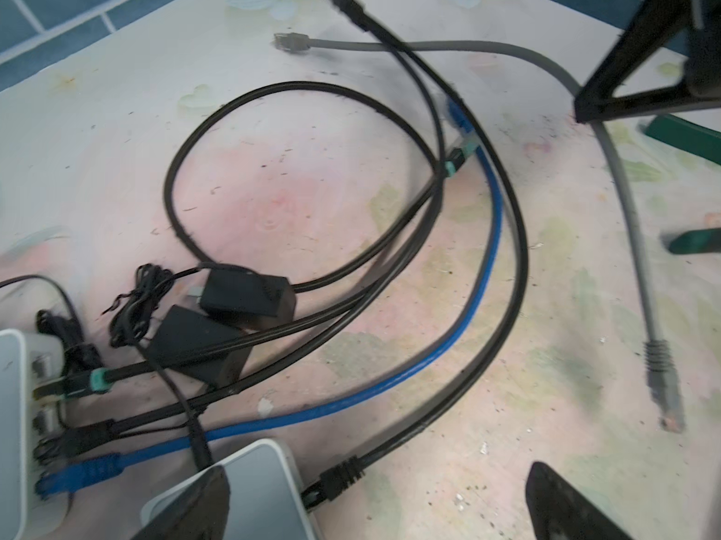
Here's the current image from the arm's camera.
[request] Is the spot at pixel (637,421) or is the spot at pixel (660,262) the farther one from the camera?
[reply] spot at pixel (660,262)
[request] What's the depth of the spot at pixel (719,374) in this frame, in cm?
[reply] 19.6
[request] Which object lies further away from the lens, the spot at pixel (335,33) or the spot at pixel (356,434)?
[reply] spot at pixel (335,33)
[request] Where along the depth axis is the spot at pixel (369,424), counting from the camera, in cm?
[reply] 18.8
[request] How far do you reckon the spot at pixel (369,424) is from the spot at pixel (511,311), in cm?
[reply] 12.5
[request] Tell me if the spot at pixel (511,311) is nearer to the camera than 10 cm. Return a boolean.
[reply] false
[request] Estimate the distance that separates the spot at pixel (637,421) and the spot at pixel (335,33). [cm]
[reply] 44.3
